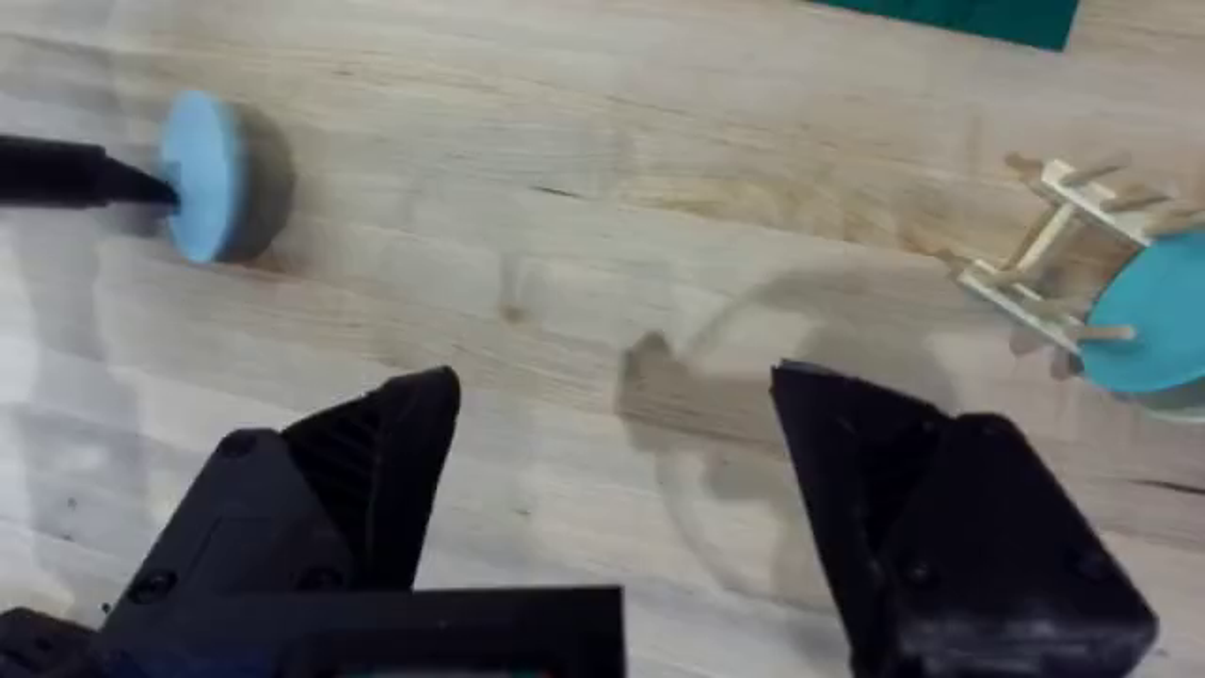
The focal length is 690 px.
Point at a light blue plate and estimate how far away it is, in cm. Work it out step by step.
Pixel: (202, 159)
Opposite edges: (195, 90), (212, 261)
Size in the image = sqrt((212 - 195)**2 + (261 - 90)**2) = 172 px
Actual size ~ 11.6 cm
Depth = focal length * actual size / size in the image = 690 * 11.6 / 172 = 46.5 cm
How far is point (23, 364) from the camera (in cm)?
52.3
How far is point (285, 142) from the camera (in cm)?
48.4
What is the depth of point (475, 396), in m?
0.458
